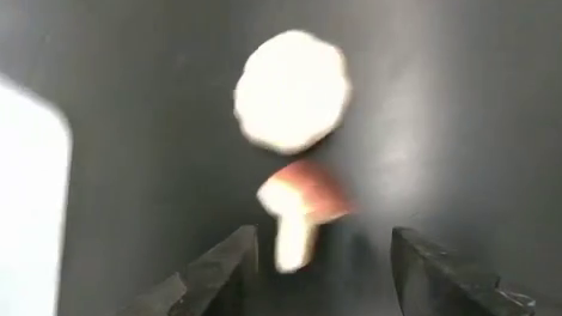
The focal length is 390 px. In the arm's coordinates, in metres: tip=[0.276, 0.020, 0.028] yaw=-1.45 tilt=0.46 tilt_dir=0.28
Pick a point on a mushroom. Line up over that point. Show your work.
Mushroom: at (299, 213)
Spot straight below the gripper: (325, 236)
Error right in the image ≈ -0.008 m
Error up in the image ≈ 0.008 m
Image right, in the arm's axes = (cos(yaw), sin(yaw)) = (cos(-1.45), sin(-1.45)) = (0.121, -0.993)
Image up, in the arm's axes = (-sin(yaw), cos(yaw)) = (0.993, 0.121)
Move = error right · image right + error up · image up = -0.008 · (0.121, -0.993) + 0.008 · (0.993, 0.121) = (0.007, 0.009) m
New position = tip + move = (0.276, 0.020) + (0.007, 0.009) = (0.283, 0.029) m
Length of the move = √(0.007² + 0.009²) = 0.011 m
Lined up to begin with (within 0.02 m)? 0.011 < 0.02, so yes
